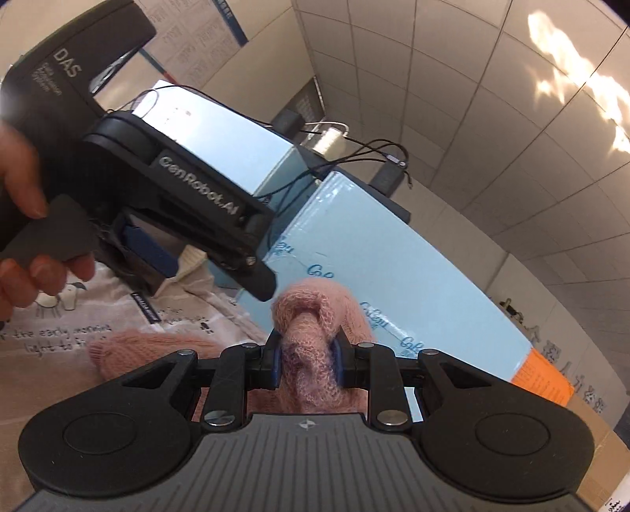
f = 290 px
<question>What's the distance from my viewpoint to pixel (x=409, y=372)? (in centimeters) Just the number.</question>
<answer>8.5</answer>
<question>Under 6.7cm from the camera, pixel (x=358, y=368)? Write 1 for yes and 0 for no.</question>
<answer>0</answer>
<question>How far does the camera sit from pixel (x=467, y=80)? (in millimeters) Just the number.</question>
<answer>1662</answer>
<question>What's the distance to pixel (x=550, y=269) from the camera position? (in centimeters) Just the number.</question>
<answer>285.6</answer>
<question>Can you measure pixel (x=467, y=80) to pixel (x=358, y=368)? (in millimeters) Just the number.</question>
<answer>2445</answer>
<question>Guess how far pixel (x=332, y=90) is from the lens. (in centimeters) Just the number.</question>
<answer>324.0</answer>
